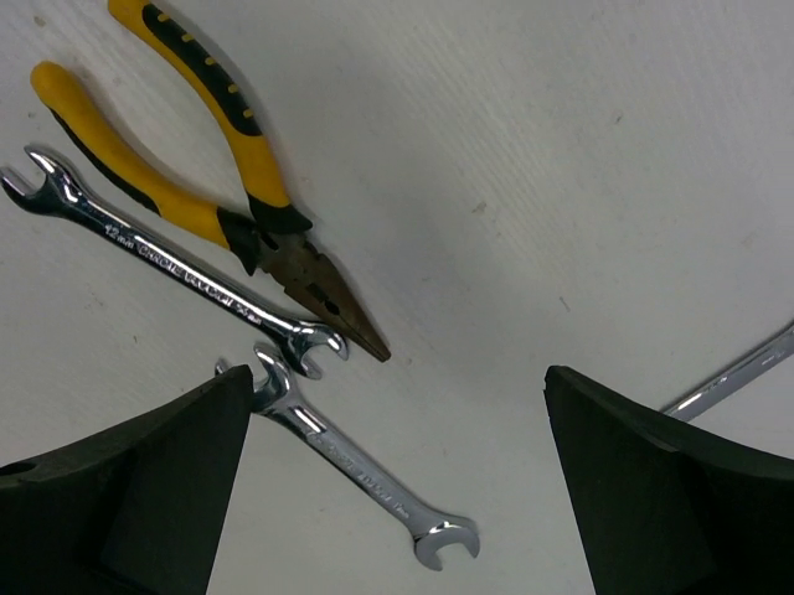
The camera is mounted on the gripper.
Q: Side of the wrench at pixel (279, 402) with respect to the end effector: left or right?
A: Left, I think.
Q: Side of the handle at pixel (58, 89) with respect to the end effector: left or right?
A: Left, I think.
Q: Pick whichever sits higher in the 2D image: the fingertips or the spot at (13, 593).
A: The fingertips are higher in the 2D image.
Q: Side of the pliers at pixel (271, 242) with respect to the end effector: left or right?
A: Left, I think.
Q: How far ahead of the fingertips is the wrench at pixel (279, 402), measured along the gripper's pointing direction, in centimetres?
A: 3.6 centimetres ahead.
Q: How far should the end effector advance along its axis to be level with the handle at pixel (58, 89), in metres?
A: About 0.079 metres along the axis.
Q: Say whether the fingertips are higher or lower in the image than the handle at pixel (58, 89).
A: The fingertips are lower in the image.
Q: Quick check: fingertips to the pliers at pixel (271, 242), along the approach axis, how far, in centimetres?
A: I'd say 6.3 centimetres.
